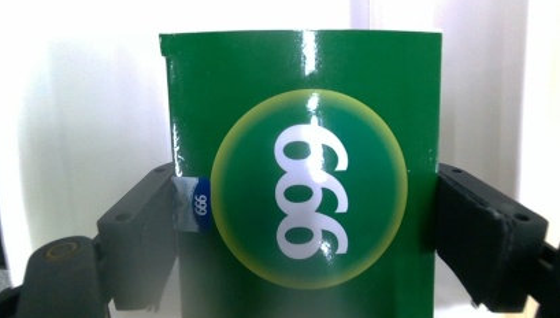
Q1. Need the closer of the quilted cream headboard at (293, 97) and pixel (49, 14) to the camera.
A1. quilted cream headboard not visible

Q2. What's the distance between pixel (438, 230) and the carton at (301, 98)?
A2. 0.054 m

